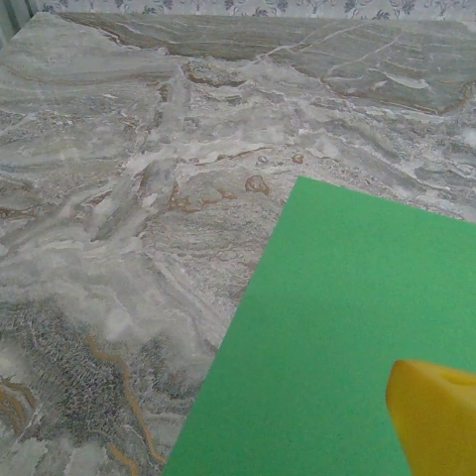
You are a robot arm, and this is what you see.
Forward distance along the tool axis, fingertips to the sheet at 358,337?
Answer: About 6.0 centimeters.
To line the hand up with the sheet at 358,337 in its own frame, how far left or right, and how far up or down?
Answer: 7.1 centimeters right, then 3.6 centimeters down.
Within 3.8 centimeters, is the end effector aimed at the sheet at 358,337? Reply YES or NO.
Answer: NO.
